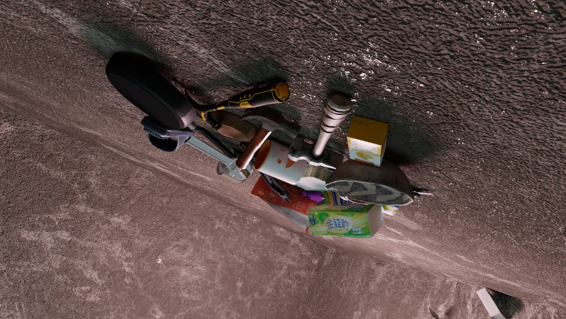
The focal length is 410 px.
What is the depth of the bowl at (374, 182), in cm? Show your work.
Endpoints: (325, 183), (412, 186)
True span: about 17.9 cm
Span in the image = sqrt((412 - 325)^2 + (186 - 183)^2) = 87 px
Distance = focal length * true span / span in the image = 410 * 17.9 / 87 = 84.4 cm
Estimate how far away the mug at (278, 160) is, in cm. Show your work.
Endpoints: (257, 152), (304, 172)
True span: about 12.4 cm
Span in the image = sqrt((304 - 257)^2 + (172 - 152)^2) = 51 px
Distance = focal length * true span / span in the image = 410 * 12.4 / 51 = 99.7 cm
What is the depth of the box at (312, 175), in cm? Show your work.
Endpoints: (295, 185), (332, 171)
True span: about 10.8 cm
Span in the image = sqrt((332 - 295)^2 + (185 - 171)^2) = 40 px
Distance = focal length * true span / span in the image = 410 * 10.8 / 40 = 110.7 cm
